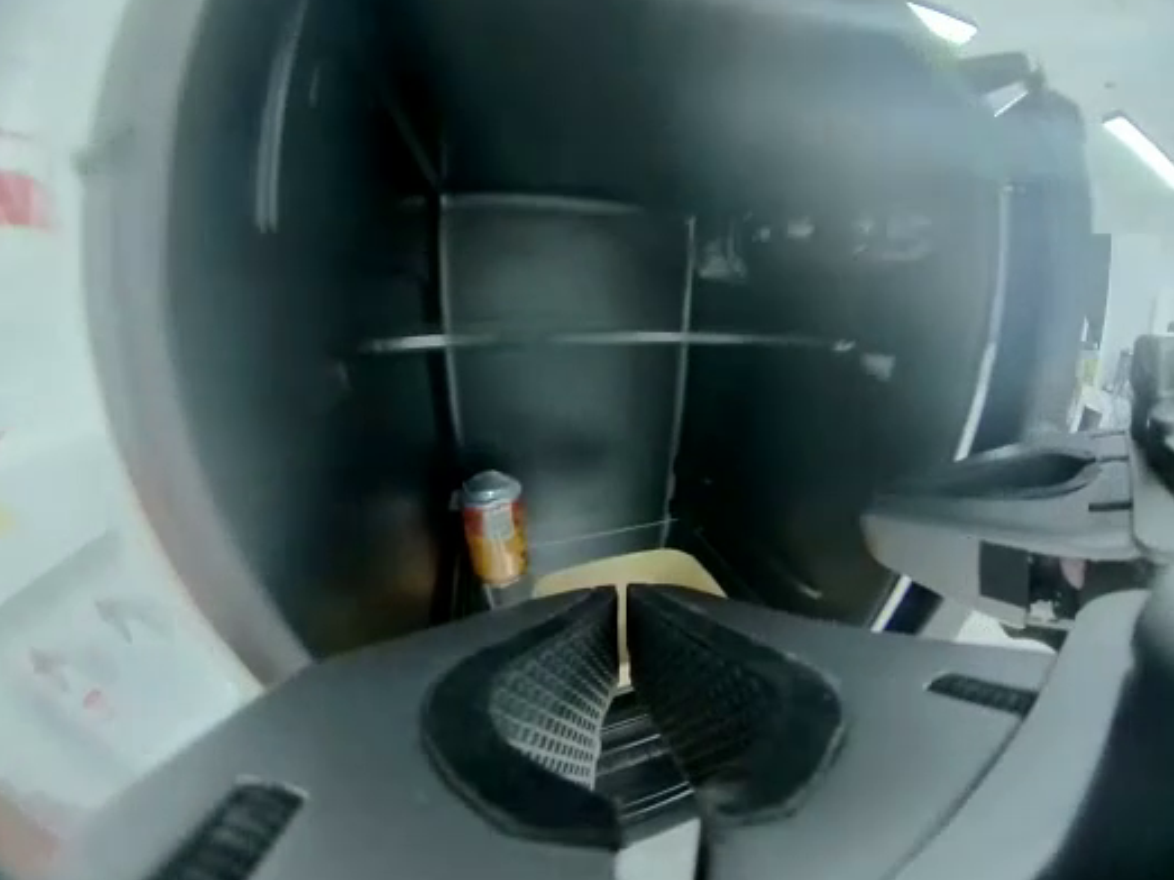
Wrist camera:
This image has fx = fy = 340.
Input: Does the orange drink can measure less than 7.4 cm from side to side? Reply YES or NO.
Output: YES.
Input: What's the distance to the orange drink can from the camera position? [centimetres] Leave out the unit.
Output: 30.5
